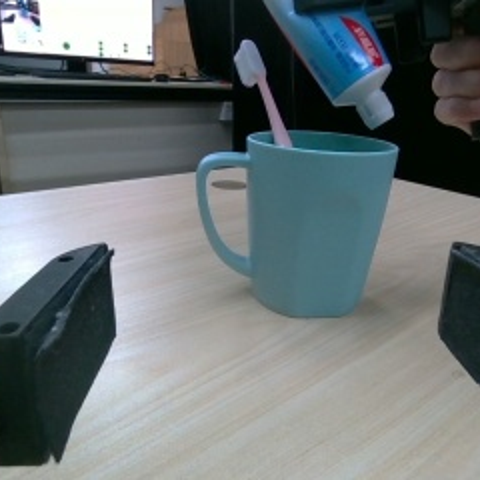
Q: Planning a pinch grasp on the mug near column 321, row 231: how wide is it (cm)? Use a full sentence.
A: The span of the mug near column 321, row 231 from edge to edge is 10.6 cm.
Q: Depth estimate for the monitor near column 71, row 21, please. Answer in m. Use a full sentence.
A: The camera sees the monitor near column 71, row 21 at a depth of 1.589 m.
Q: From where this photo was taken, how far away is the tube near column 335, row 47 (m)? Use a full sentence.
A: The z-distance from the camera to the tube near column 335, row 47 is 0.238 m.
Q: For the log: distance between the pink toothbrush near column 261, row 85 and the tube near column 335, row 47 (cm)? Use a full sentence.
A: Taking depth into account, the pink toothbrush near column 261, row 85 and the tube near column 335, row 47 are 6.2 cm apart.
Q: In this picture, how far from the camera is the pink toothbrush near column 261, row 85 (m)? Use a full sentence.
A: From the lens, the pink toothbrush near column 261, row 85 is about 0.287 m away.
